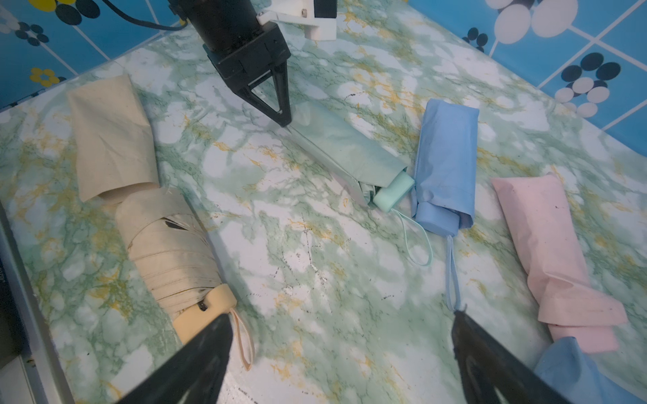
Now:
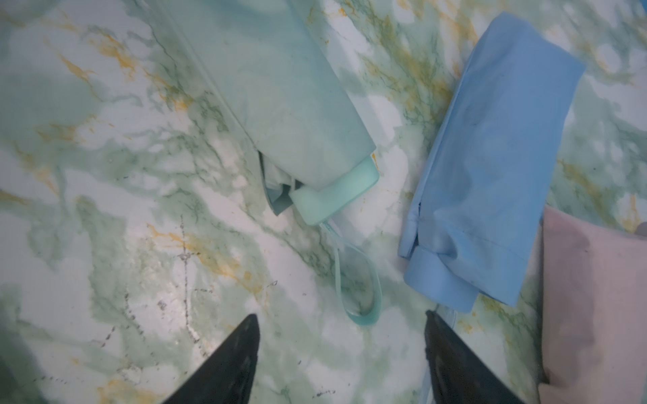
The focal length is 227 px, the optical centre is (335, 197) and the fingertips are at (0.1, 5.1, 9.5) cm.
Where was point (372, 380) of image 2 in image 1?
[414, 288]
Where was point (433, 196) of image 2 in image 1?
[420, 178]
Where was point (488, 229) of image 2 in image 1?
[445, 181]
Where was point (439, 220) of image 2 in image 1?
[423, 186]
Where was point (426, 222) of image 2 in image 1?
[419, 190]
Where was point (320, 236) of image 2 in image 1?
[368, 213]
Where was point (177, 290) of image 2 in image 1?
[304, 247]
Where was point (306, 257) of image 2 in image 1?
[362, 224]
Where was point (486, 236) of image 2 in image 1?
[445, 185]
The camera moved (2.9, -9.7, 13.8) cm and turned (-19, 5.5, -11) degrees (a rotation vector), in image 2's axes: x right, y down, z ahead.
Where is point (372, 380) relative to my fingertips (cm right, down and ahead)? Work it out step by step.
In image 1: (414, 288)
Lens distortion: small
Without the rotation = (414, 288) rotated by (19, -5.5, 11) degrees = (375, 217)
Shift in y = 217 − 380 = -163 px
Pixels from centre = 217 − 197 = 20 px
Depth = (focal length × move down − pixels from centre × move ahead) ÷ shift = (227 × (-9.7) − 20 × 13.8) ÷ (-163) = (-2201.9 − 276) ÷ (-163) = -2477.9 ÷ (-163) = 15.2 cm
Right of the camera ≈ 2.4 cm
Down from the camera ≈ 11.5 cm
From the fingertips = (right, down, depth) − fingertips = (2.4, 11.5, 15.2) − (0.1, 5.1, 9.5) = (2.3, 6.4, 5.7) cm
Would the fingertips close on that exact spot? no
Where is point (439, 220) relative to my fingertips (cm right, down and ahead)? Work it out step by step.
In image 1: (423, 186)
Lens distortion: small
Without the rotation = (423, 186) rotated by (19, -5.5, 11) degrees = (411, 125)
Shift in y = 125 − 220 = -95 px
Pixels from centre = 125 − 197 = -72 px
Depth = (focal length × move down − pixels from centre × move ahead) ÷ shift = (227 × (-9.7) − (-72) × 13.8) ÷ (-95) = (-2201.9 − (-993.6)) ÷ (-95) = -1208.3 ÷ (-95) = 12.7 cm
Right of the camera = (x − centre x) × depth ÷ focal length = (439 − 335) × 12.7 ÷ 227 = 5.8 cm
Down from the camera = (y − centre y) × depth ÷ focal length = (220 − 197) × 12.7 ÷ 227 = 1.3 cm
From the fingertips = (right, down, depth) − fingertips = (5.8, 1.3, 12.7) − (0.1, 5.1, 9.5) = (5.7, -3.8, 3.2) cm
Would the fingertips close on that exact spot? no
